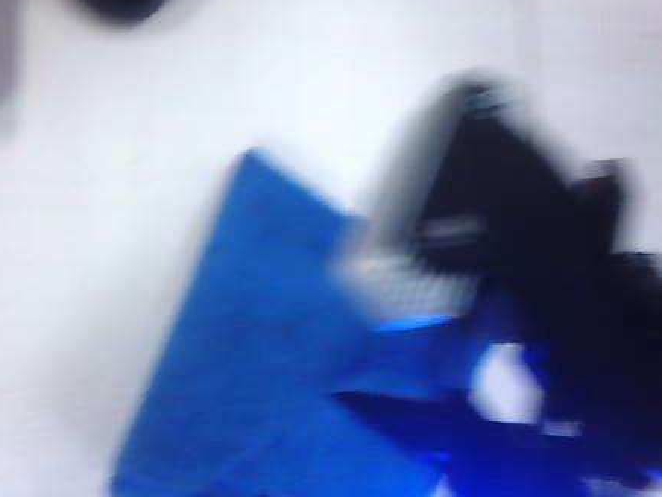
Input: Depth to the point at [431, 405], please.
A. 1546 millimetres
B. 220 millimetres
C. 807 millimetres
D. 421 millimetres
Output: B. 220 millimetres
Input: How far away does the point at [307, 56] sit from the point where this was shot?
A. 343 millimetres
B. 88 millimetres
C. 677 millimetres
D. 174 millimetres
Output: A. 343 millimetres
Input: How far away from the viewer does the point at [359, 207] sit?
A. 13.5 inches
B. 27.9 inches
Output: A. 13.5 inches
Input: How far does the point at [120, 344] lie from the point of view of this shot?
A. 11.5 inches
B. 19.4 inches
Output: A. 11.5 inches
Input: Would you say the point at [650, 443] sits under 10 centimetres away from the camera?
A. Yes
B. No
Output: B. No
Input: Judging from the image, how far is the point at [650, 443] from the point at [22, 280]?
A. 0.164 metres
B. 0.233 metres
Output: B. 0.233 metres
